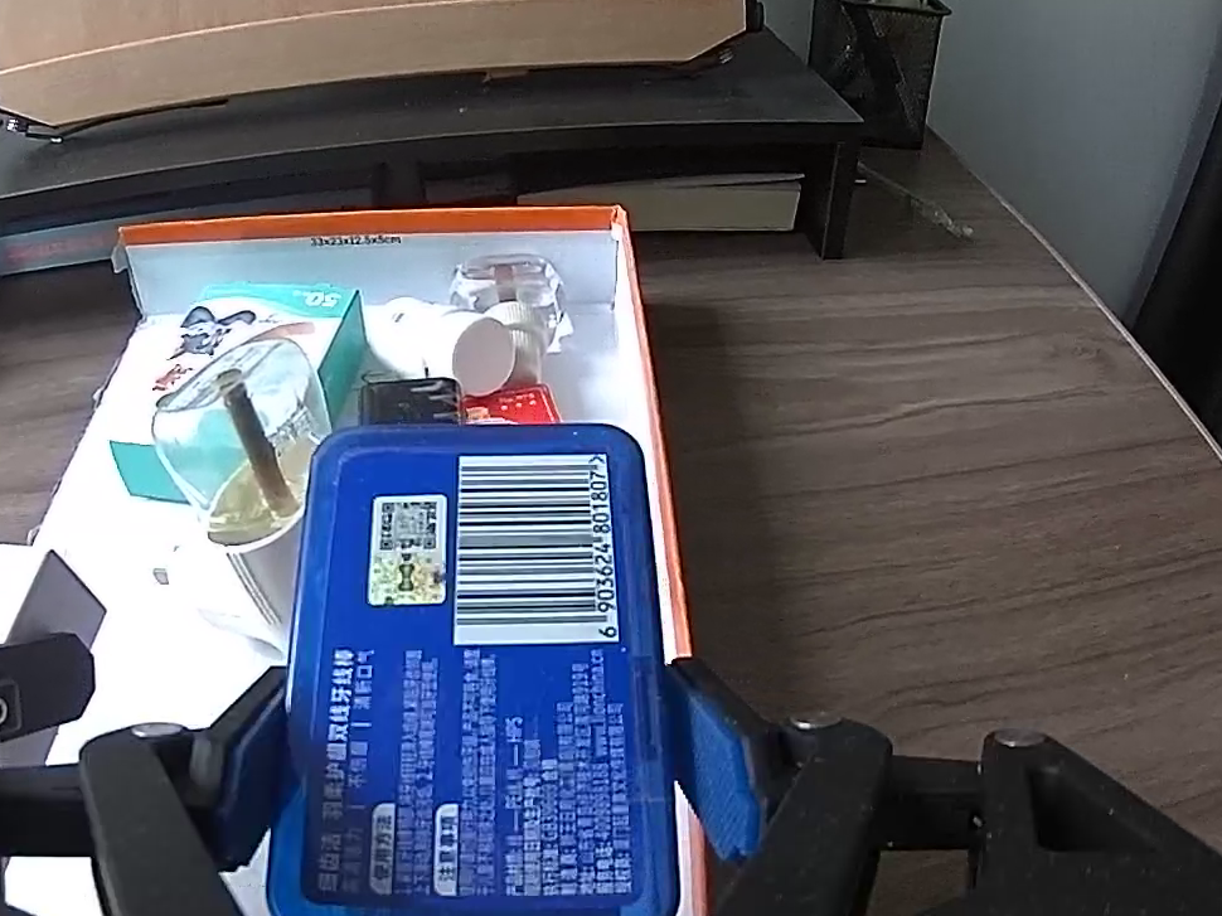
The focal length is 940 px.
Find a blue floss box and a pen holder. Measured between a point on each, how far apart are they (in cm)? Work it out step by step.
Blue floss box: at (483, 784), depth ≈ 11.5 cm
Pen holder: at (910, 33), depth ≈ 49.4 cm
Difference in the image plane ≈ 40.4 cm
Depth difference = 49.4 - 11.5 = 37.9 cm
Total distance = √(difference in the image plane² + depth difference²) = √(40.4² + 37.9²) = 55.4 cm
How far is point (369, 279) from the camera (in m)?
0.415
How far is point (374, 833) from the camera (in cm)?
11.2
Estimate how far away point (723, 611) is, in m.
0.298
